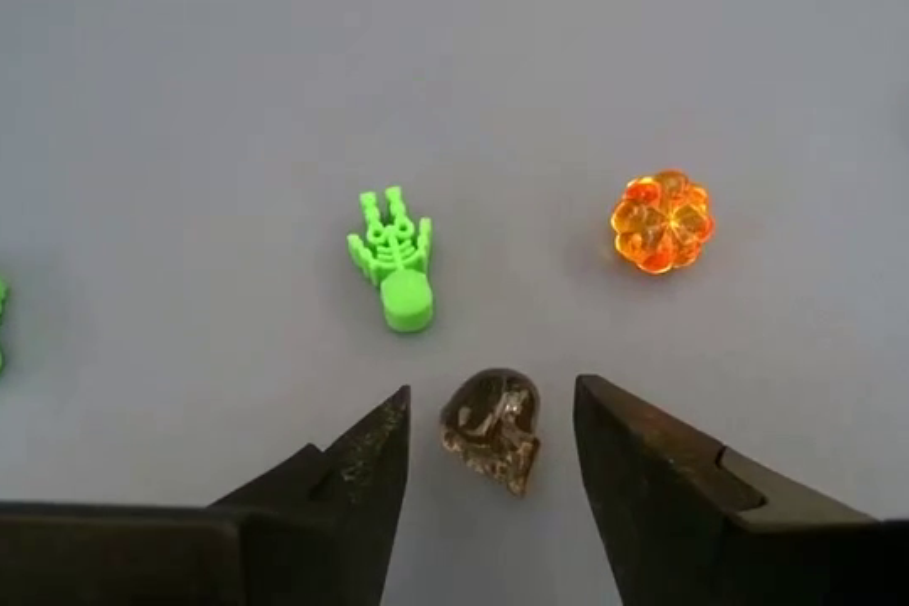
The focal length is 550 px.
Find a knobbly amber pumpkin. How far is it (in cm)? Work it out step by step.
Pixel: (662, 219)
Edges: (633, 264), (689, 180)
Span in pixels = sqrt((689 - 633)^2 + (264 - 180)^2) = 101 px
Real span: about 2.3 cm
Distance = focal length * real span / span in pixels = 550 * 2.3 / 101 = 12.5 cm
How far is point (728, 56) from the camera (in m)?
0.164
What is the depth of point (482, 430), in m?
0.110
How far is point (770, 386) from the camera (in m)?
0.123
